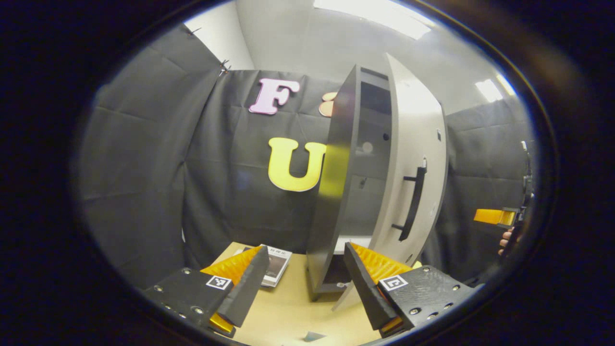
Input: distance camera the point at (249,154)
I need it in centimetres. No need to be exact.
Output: 82
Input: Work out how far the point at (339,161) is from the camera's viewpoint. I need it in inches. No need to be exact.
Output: 17
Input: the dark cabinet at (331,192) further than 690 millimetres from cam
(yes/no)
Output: no
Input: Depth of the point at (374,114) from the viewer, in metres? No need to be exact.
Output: 0.68
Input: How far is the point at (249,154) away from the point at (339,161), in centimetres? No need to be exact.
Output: 58
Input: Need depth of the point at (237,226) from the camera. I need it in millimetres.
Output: 795
